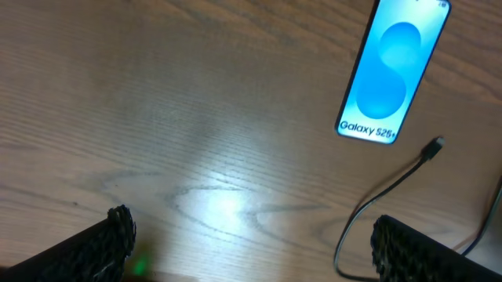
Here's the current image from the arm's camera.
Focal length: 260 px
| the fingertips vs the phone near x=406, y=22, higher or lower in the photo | lower |
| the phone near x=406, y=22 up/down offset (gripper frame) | 68 millimeters up |
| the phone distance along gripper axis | 213 millimeters |
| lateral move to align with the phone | 156 millimeters to the right |
